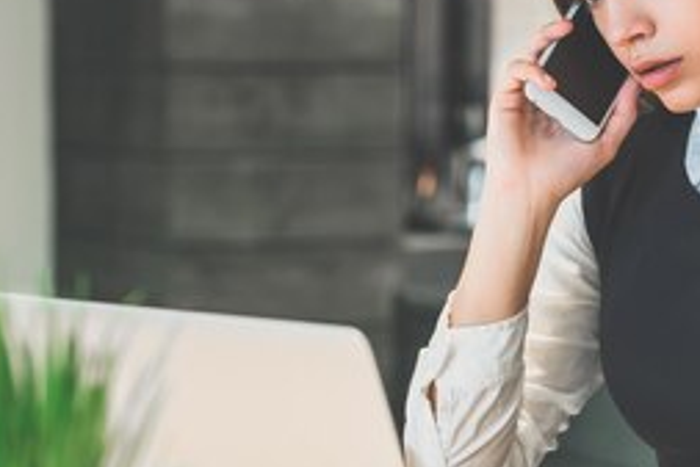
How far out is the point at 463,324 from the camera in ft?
6.81

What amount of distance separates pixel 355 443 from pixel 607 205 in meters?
0.86

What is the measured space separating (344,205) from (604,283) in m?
3.04

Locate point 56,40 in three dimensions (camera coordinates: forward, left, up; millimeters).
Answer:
(5387, 744, 492)

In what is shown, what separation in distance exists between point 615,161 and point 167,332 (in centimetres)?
84

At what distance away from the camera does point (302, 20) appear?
5128 millimetres

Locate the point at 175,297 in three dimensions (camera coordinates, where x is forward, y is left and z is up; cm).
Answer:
(500, 41, -15)

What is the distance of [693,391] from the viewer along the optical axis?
6.56ft

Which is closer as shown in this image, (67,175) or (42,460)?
(42,460)

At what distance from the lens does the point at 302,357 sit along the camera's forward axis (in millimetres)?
1371

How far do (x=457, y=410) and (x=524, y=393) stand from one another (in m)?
0.15

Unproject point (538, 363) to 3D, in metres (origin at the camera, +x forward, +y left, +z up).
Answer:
(2.21, -0.20, -0.14)

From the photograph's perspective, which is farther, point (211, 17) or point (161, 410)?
point (211, 17)

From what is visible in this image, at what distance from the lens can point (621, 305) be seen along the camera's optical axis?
2.09 metres

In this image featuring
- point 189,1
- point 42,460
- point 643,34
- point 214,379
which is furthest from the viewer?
point 189,1

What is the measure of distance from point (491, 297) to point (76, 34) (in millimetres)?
3373

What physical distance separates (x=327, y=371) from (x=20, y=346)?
0.32 metres

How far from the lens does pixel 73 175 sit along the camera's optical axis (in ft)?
17.6

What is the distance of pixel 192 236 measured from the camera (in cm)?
501

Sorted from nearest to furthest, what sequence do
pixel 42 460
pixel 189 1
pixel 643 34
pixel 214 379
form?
1. pixel 42 460
2. pixel 214 379
3. pixel 643 34
4. pixel 189 1

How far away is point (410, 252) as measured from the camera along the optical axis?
5308mm

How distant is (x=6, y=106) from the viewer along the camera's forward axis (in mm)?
5401

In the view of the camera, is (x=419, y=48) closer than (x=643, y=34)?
No
